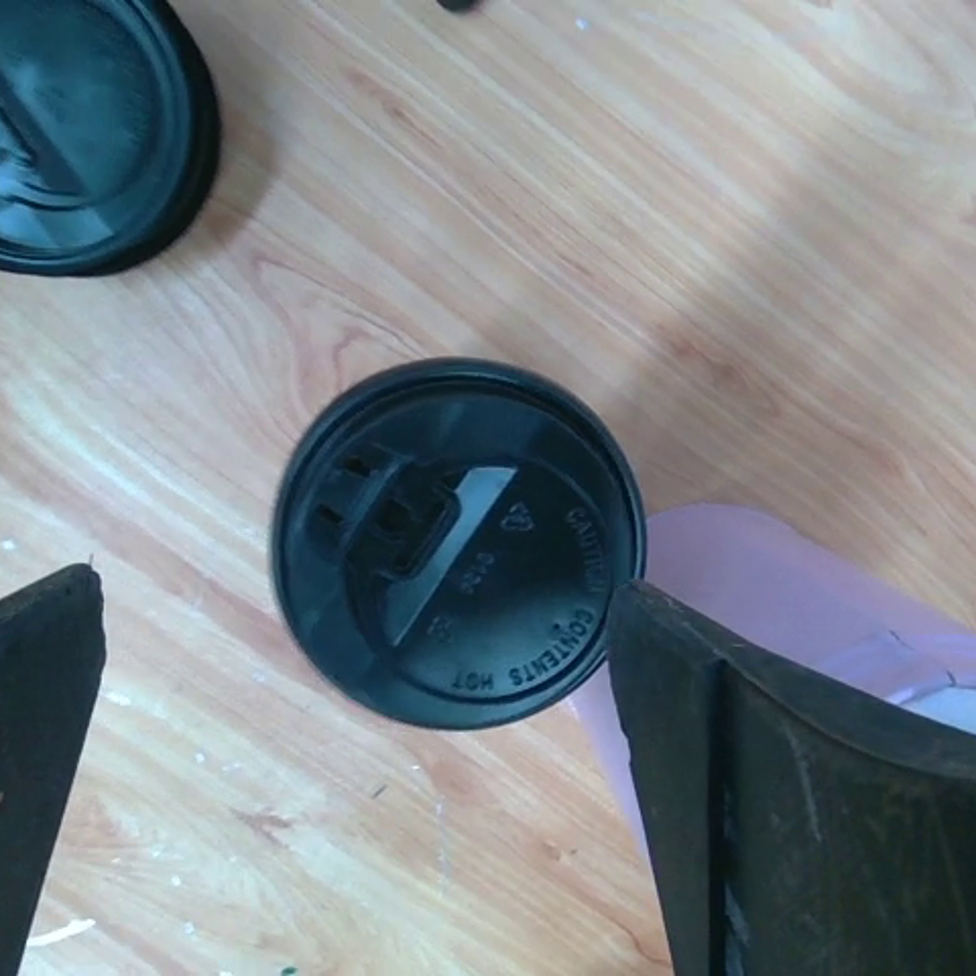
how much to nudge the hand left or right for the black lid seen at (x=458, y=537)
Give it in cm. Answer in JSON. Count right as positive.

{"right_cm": 2.2}

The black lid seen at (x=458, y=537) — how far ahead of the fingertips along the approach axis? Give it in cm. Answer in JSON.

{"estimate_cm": 3.6}

